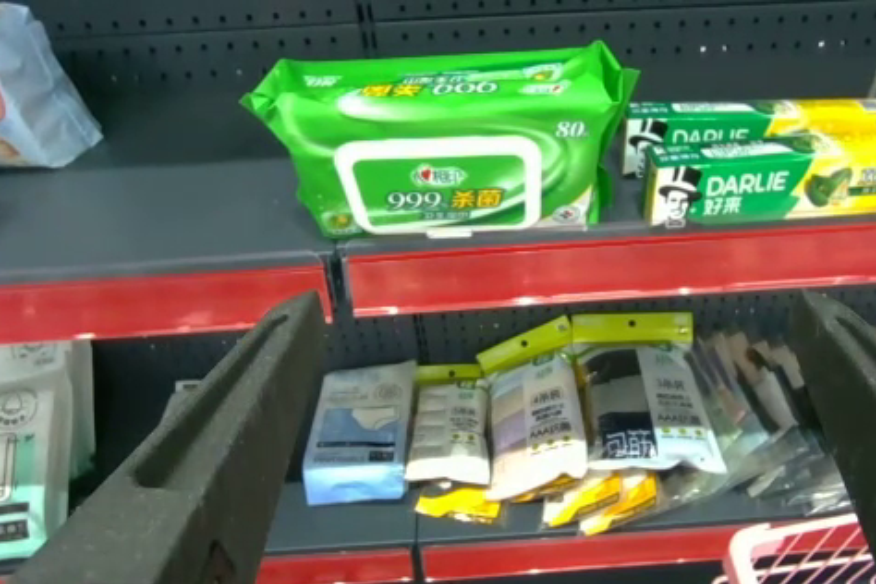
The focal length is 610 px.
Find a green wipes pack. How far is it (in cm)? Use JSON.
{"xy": [448, 145], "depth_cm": 33.1}
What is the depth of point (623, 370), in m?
0.743
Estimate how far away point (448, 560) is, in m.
0.702
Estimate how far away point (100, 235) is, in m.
0.425
